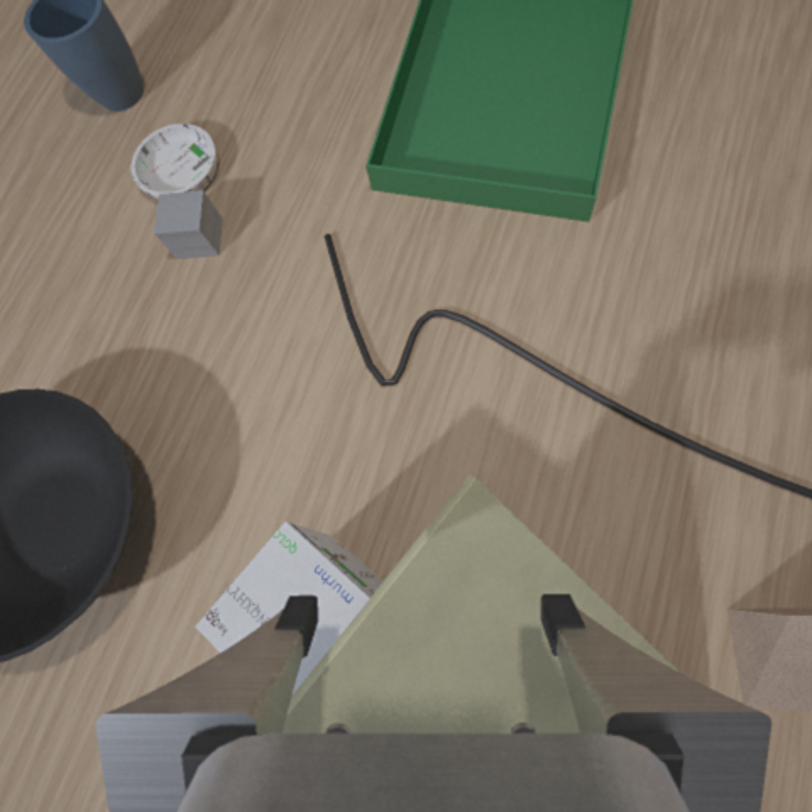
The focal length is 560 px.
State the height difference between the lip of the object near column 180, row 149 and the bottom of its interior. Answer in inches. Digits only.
0.4
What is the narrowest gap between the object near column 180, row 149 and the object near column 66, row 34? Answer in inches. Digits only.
1.7
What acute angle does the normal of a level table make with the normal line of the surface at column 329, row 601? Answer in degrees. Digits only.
0
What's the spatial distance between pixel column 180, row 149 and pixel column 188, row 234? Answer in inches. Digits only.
3.7
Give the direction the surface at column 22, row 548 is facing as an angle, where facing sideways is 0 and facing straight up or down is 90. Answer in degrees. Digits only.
90
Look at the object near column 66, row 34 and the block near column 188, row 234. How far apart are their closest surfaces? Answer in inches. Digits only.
4.2
